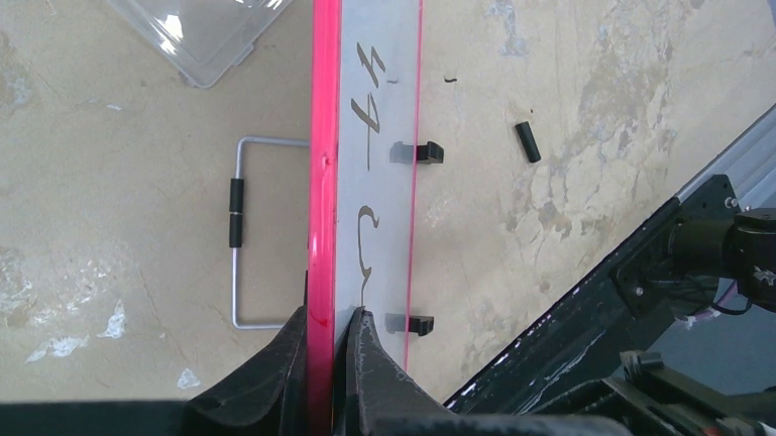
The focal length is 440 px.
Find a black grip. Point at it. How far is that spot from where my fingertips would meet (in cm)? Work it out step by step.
Where the fingertips would meet: pixel (331, 317), depth ≈ 14.8 cm
Black grip: pixel (525, 131), depth ≈ 41.5 cm
Forward = object depth − fingertip depth = 41.5 − 14.8 = 26.7 cm
Right of the fingertips ≈ 17.2 cm
Down from the fingertips ≈ -13.4 cm
Straight-line distance = √(forward² + right² + down²) = √(26.7² + 17.2² + (-13.4)²) = 34.5 cm
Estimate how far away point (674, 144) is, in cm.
49.0
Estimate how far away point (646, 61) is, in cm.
46.5
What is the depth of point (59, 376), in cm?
31.4
